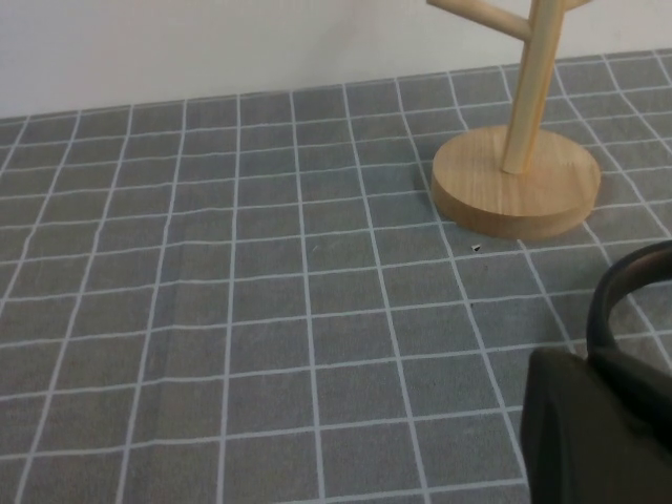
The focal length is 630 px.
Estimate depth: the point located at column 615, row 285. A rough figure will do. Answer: Approximately 376 millimetres
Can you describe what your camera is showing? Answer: A light wooden stand with a post sits on a dark grey surface marked with a pale grid, with a dark curved object at the right edge and a pale wall behind.
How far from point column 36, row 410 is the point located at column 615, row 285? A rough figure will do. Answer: Approximately 335 millimetres
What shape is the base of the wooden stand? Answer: It is a round, thick disc.
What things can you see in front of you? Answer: wooden stand, dark curved object, grid-patterned surface
